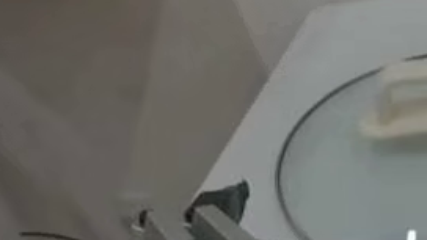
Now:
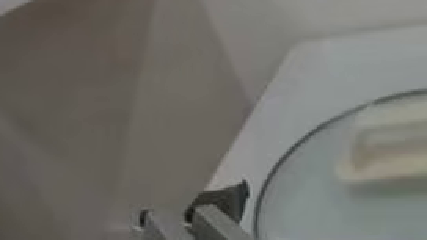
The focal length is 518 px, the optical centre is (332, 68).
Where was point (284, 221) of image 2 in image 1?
[304, 180]
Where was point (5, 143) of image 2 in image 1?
[21, 110]
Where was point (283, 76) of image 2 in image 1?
[301, 39]
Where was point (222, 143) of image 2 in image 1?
[237, 111]
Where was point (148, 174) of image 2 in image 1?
[163, 142]
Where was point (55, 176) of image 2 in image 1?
[71, 143]
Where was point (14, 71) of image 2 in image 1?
[30, 37]
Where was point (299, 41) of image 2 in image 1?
[316, 6]
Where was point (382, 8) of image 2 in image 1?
out of view
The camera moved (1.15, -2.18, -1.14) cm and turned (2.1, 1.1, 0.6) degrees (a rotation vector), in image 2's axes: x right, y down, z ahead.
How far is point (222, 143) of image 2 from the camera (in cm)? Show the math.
In image 1: (237, 111)
Lens distortion: small
Without the rotation = (237, 111) rotated by (-2.1, -1.1, -0.6) degrees = (227, 131)
Disparity in y = 131 − 143 = -12 px
Pixels from centre = 131 − 68 = 63 px
Depth = (focal length × move down − pixels from centre × move ahead) / disparity = (518 × (-2.18) − 63 × (-1.14)) / (-12) = (-1129.24 − (-71.82)) / (-12) = -1057.42 / (-12) = 88.1 cm
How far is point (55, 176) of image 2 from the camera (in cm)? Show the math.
In image 1: (71, 143)
Lens distortion: small
Without the rotation = (71, 143) rotated by (-2.1, -1.1, -0.6) degrees = (58, 166)
Disparity in y = 166 − 176 = -10 px
Pixels from centre = 166 − 68 = 98 px
Depth = (focal length × move down − pixels from centre × move ahead) / disparity = (518 × (-2.18) − 98 × (-1.14)) / (-10) = (-1129.24 − (-111.72)) / (-10) = -1017.52 / (-10) = 101.8 cm
